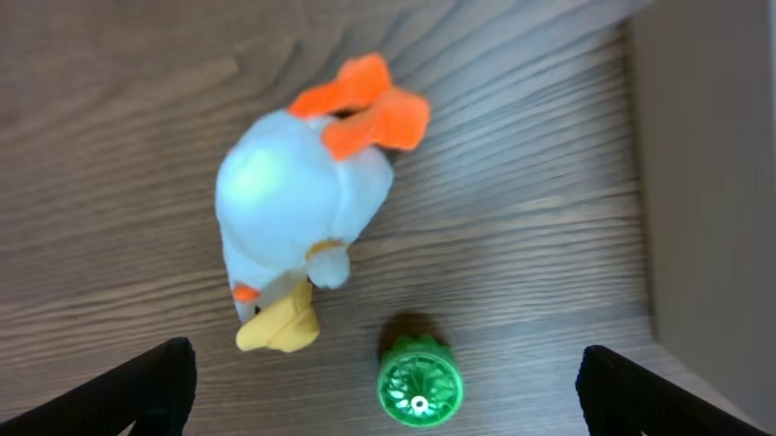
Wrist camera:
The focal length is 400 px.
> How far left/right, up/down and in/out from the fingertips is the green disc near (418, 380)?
right: 1.8 cm, down: 11.1 cm, forward: 9.2 cm
